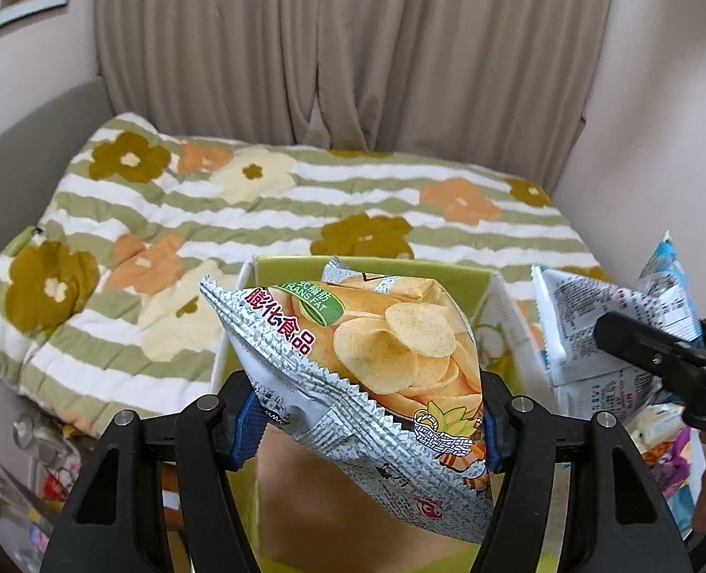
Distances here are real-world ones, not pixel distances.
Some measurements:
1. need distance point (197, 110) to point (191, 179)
Somewhere around 32.6 cm.
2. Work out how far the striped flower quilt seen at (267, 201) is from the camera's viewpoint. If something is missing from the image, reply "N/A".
That's 96.1 cm.
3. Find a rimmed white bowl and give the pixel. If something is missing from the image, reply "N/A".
N/A
